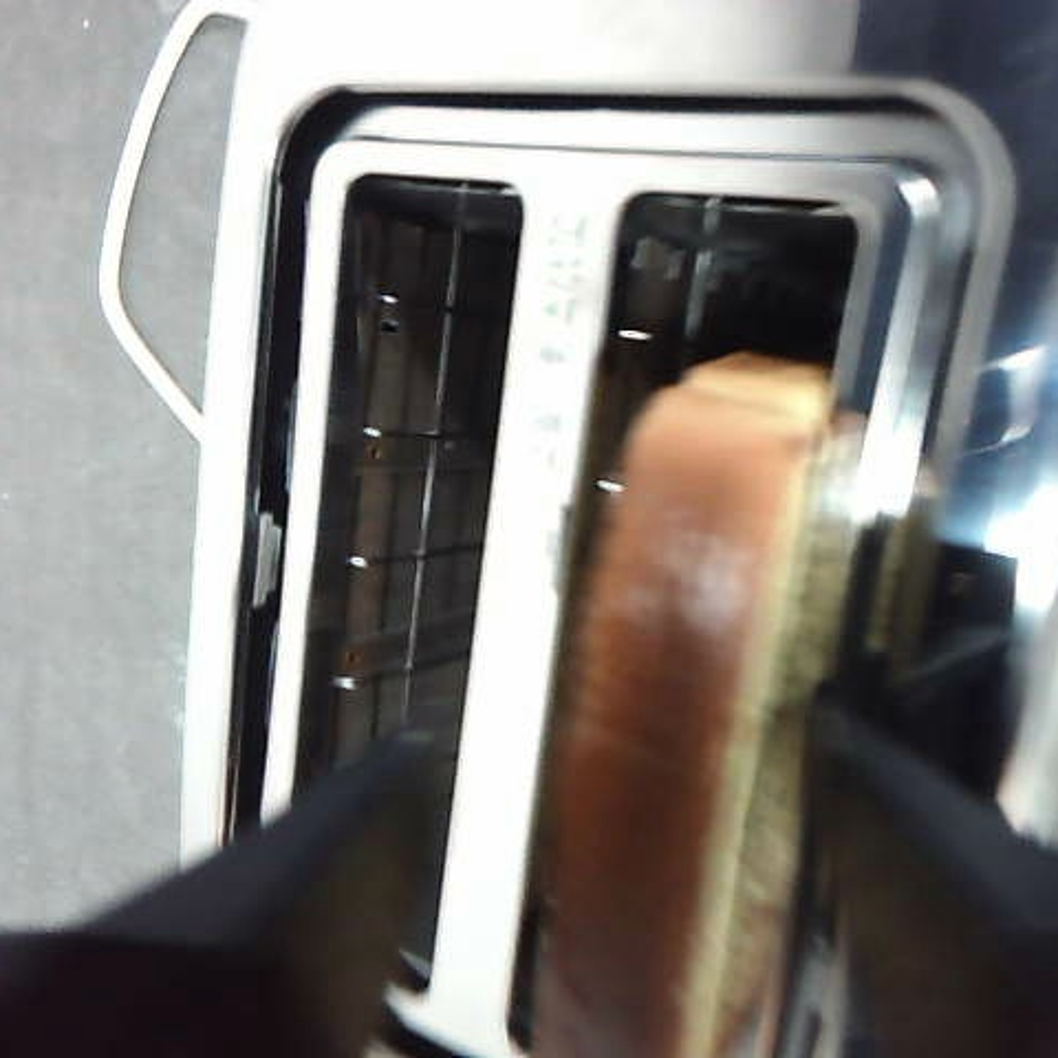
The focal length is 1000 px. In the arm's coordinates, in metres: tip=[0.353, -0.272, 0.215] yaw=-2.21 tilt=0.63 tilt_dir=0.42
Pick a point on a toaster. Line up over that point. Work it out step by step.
Toaster: at (501, 214)
Going straight down, the gripper lands at: (661, 717)
Gap right in the image ≈ -0.042 m
Gap up in the image ≈ 0.078 m
Image right, in the arm's axes = (cos(yaw), sin(yaw)) = (cos(-2.21), sin(-2.21)) = (-0.597, -0.803)
Image up, in the arm's axes = (-sin(yaw), cos(yaw)) = (0.803, -0.597)
Move = gap right × image right + gap up × image up = -0.042 × (-0.597, -0.803) + 0.078 × (0.803, -0.597) = (0.088, -0.013) m
Target = tip + move = (0.353, -0.272) + (0.088, -0.013) = (0.441, -0.285) m
Distance to move = √(0.088² + (-0.013)²) = 0.089 m
Lined up before the move (within 0.02 m)? 0.089 ≥ 0.02, so no
